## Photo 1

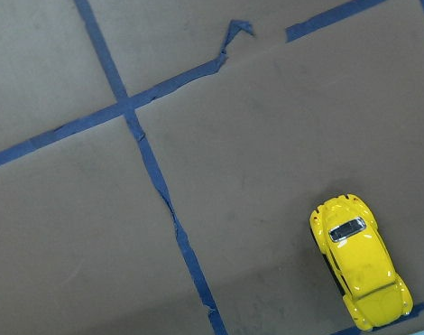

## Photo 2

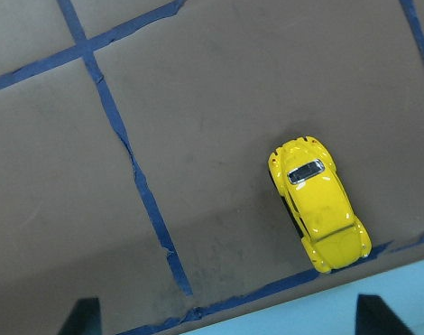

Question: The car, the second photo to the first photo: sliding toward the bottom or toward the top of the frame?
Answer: toward the bottom

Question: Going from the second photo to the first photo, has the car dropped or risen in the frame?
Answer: dropped

